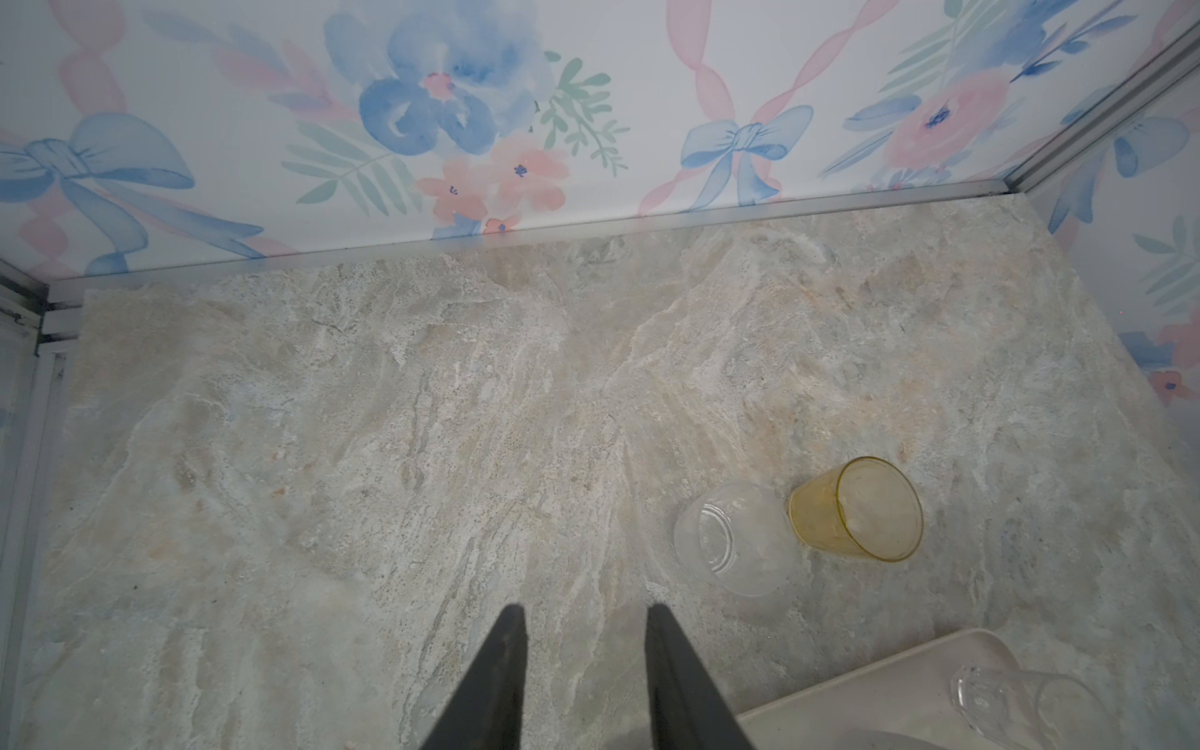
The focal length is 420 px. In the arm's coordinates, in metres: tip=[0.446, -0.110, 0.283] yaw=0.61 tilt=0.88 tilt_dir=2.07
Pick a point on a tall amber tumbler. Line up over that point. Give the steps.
Tall amber tumbler: at (839, 514)
Spot straight below the gripper: (546, 586)
Offset right in the image ≈ 0.211 m
Offset up in the image ≈ 0.048 m
Image right, in the arm's axes = (cos(yaw), sin(yaw)) = (cos(0.61), sin(0.61)) = (0.820, 0.573)
Image up, in the arm's axes = (-sin(yaw), cos(yaw)) = (-0.573, 0.820)
Move = offset right × image right + offset up × image up = 0.211 × (0.820, 0.573) + 0.048 × (-0.573, 0.820) = (0.146, 0.160) m
Target = tip + move = (0.446, -0.110) + (0.146, 0.160) = (0.592, 0.050) m
Length of the move = √(0.146² + 0.160²) = 0.217 m
Lined up before the move (within 0.02 m)? 0.217 ≥ 0.02, so no
